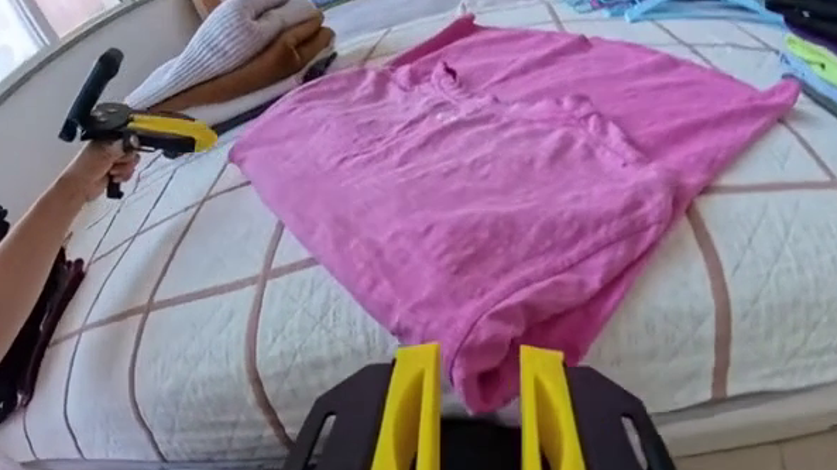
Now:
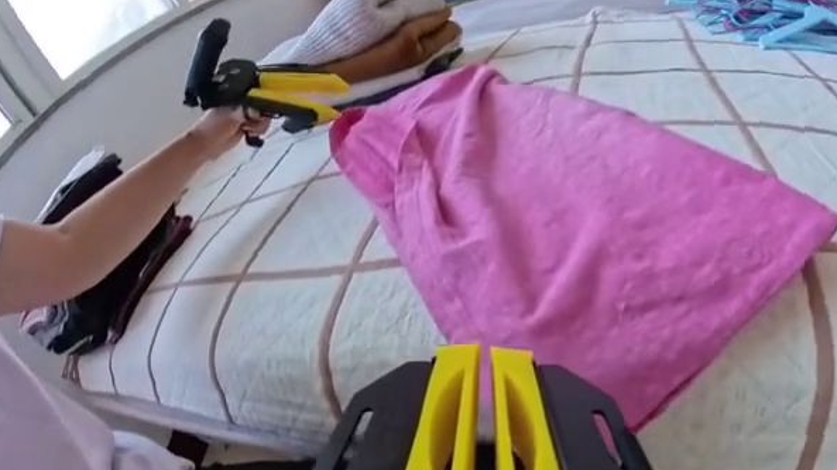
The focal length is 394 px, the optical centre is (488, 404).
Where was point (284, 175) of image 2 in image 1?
[173, 200]
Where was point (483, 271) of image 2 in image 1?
[406, 253]
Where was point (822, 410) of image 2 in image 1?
[724, 328]
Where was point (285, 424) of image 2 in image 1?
[220, 447]
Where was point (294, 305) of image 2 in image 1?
[210, 323]
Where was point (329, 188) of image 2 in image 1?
[223, 204]
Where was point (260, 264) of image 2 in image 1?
[166, 291]
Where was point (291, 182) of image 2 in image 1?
[182, 206]
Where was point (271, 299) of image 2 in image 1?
[185, 323]
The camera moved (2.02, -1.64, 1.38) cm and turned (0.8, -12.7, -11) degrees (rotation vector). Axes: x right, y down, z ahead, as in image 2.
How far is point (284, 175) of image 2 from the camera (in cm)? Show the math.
Same point in image 1: (173, 200)
Lens distortion: too large to triangulate
Depth by eye ≈ 53.4 cm
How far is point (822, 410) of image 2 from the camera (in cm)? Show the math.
Same point in image 1: (724, 328)
Lens distortion: too large to triangulate
Depth by eye ≈ 19.1 cm
